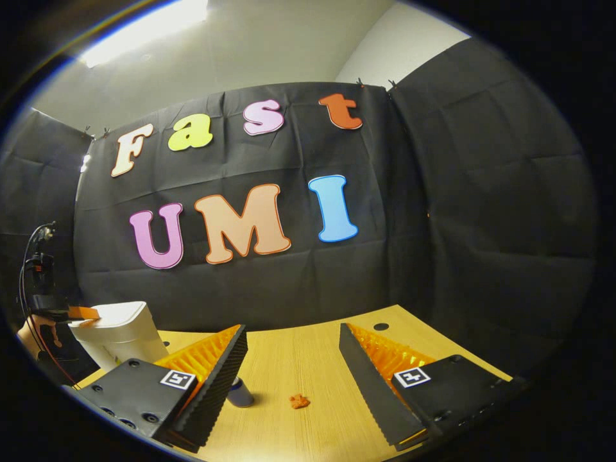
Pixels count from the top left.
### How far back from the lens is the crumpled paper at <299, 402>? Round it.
Its depth is about 35 cm.

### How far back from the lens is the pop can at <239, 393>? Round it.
Its depth is about 32 cm.

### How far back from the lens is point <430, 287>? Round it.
Its depth is about 103 cm.

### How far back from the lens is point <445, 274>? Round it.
Its depth is about 94 cm.

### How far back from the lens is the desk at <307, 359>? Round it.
Its depth is about 57 cm.

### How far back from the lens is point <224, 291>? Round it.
Its depth is about 86 cm.

